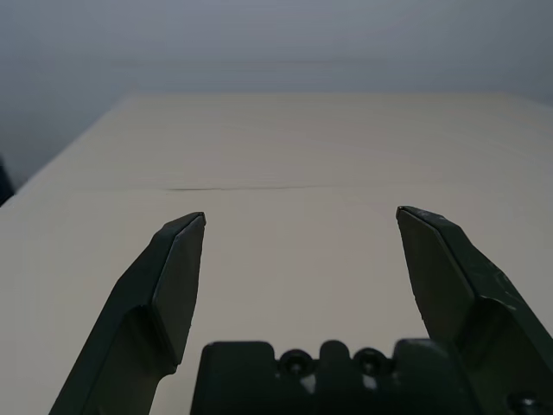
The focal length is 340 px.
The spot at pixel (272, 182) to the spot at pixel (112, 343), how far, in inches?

16.7

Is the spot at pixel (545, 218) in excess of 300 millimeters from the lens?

Yes.

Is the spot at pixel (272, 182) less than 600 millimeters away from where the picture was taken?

Yes.

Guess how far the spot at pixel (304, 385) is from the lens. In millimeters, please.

62

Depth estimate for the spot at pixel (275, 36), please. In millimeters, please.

846

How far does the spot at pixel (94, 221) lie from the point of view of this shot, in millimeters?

387

